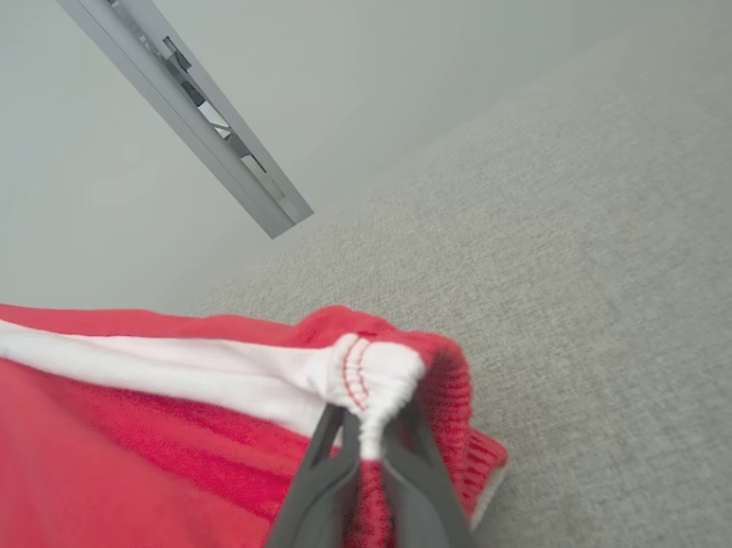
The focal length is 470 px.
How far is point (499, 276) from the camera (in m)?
0.164
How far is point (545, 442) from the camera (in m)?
0.114
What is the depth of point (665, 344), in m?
0.113
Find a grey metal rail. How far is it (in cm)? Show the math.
Location: (186, 99)
Endpoints: (156, 111), (204, 68)
Apparent span = sqrt((204 - 156)^2 + (111 - 68)^2) = 64 px
Real span ≈ 7.6 cm
Distance from the camera = focal length * real span / apparent span = 470 * 7.6 / 64 = 55.8 cm
